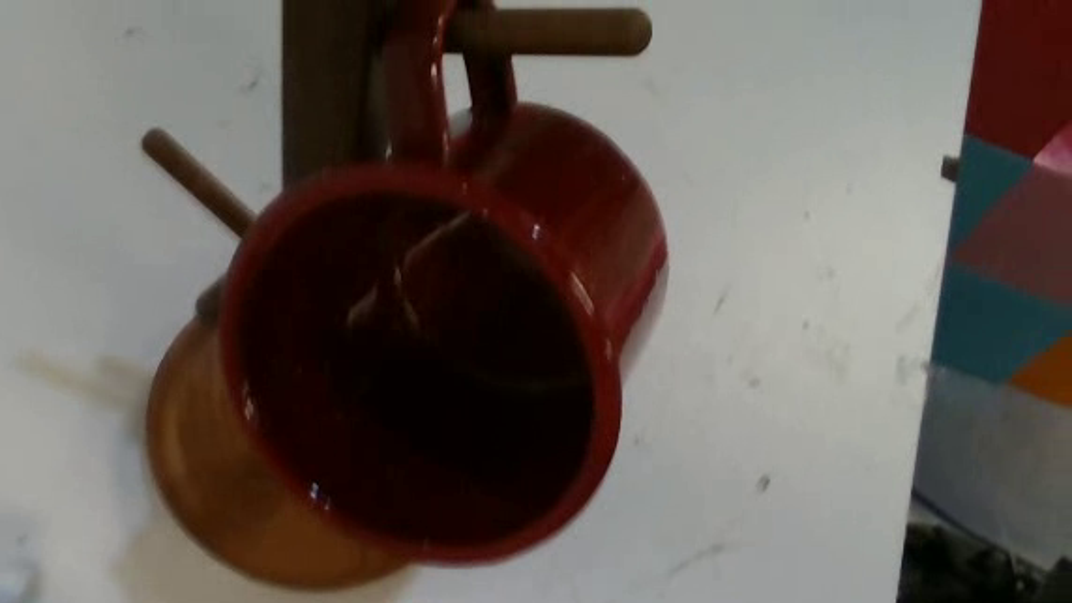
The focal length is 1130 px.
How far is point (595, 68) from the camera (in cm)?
61.3
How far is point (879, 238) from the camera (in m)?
0.59
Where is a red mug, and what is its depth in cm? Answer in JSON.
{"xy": [437, 304], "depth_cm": 34.4}
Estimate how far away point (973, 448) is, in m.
1.22
